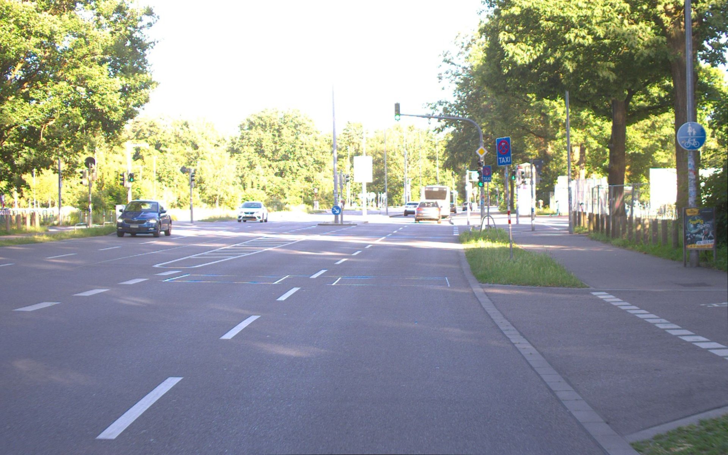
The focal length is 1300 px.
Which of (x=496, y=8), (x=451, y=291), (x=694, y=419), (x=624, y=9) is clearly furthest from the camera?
(x=496, y=8)

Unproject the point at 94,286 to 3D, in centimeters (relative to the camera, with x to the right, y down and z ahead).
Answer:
(-458, 108, 2227)

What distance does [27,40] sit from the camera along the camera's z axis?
1919 inches

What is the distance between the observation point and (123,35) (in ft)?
182

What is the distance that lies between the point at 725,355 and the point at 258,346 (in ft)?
15.6

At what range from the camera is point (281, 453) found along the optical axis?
7939 mm

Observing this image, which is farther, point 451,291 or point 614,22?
point 614,22

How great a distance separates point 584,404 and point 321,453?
9.15 feet

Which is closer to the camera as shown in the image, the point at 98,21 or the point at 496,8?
the point at 496,8

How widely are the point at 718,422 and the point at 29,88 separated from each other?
165ft

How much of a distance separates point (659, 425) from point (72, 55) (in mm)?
54927

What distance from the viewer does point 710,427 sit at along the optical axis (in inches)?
346

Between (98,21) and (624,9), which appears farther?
(98,21)

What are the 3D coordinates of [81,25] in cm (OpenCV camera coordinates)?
(-1158, -811, 5367)

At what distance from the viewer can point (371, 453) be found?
26.4ft

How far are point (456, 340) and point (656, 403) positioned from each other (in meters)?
4.74

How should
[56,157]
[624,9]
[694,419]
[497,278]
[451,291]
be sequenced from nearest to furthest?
[694,419] → [451,291] → [497,278] → [624,9] → [56,157]

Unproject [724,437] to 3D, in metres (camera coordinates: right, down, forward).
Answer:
(2.37, 1.40, 8.51)

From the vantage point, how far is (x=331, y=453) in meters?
8.03

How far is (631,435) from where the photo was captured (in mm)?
8681

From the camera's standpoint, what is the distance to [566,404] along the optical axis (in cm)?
1009

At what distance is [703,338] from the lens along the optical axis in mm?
14428

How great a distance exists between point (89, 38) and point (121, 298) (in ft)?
120
